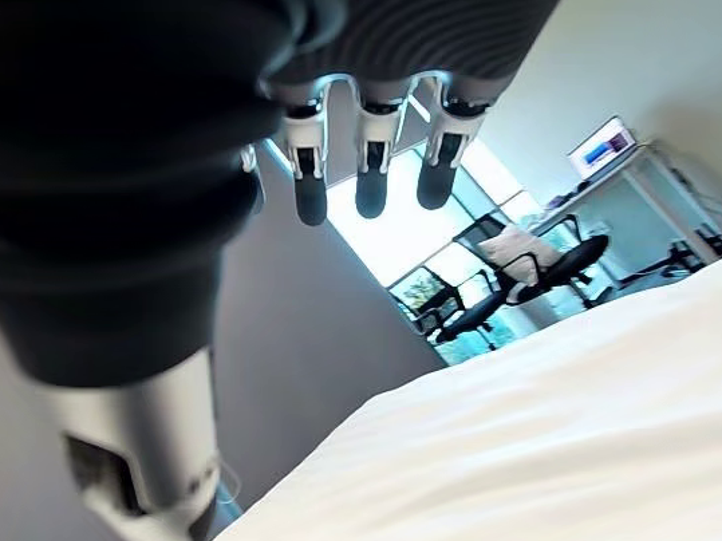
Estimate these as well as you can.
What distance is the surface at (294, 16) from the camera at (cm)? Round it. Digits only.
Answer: 5
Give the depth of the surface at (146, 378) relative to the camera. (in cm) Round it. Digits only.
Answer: 8
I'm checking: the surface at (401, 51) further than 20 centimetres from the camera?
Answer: nope
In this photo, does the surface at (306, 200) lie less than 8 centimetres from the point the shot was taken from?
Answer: nope
